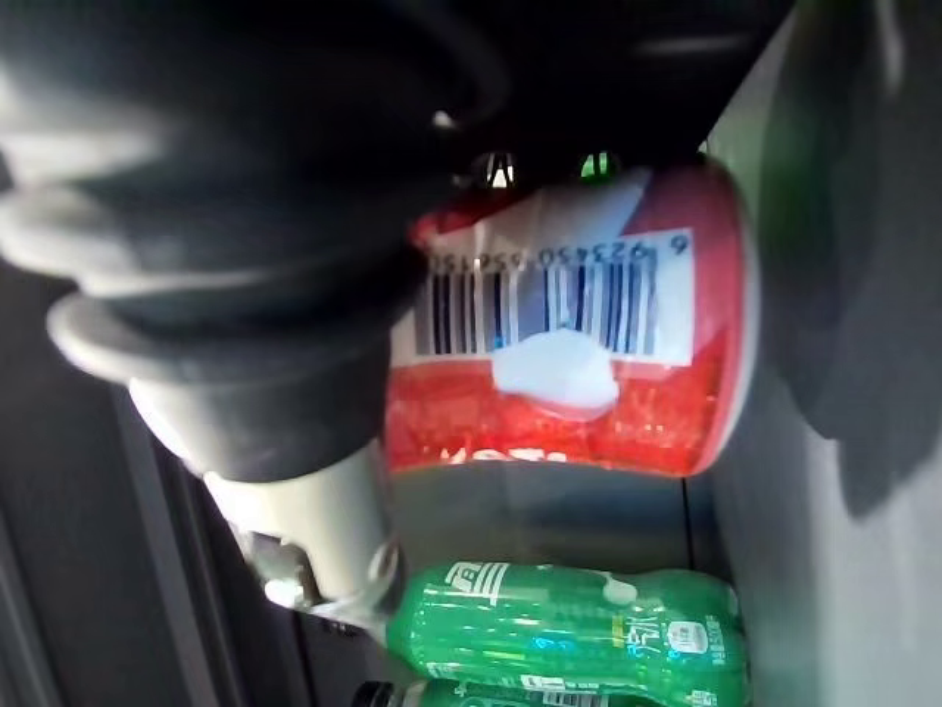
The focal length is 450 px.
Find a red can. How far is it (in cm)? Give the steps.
Position in the image: (574, 370)
Edges: (571, 462), (574, 186)
Size in pixels = √((574 − 571)² + (462 − 186)²) = 276 px
Actual size ≈ 5.4 cm
Distance = focal length × actual size ÷ size in pixels = 450 × 5.4 ÷ 276 = 8.8 cm
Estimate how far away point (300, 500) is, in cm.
7.0
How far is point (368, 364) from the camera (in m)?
0.064
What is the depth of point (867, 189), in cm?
6.0
